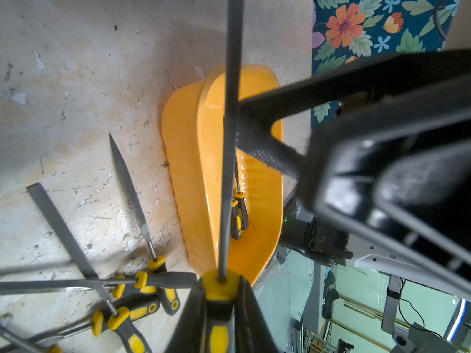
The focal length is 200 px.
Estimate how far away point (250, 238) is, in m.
0.329
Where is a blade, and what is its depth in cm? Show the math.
Pixel: (122, 168)
Endpoints: (109, 134), (149, 242)
Apparent span = √((149 − 109)² + (242 − 134)²) = 115 px
True span ≈ 10.3 cm
Depth = focal length × true span / apparent span = 200 × 10.3 / 115 = 17.9 cm
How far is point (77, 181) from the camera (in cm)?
14.9
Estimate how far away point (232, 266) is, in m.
0.286
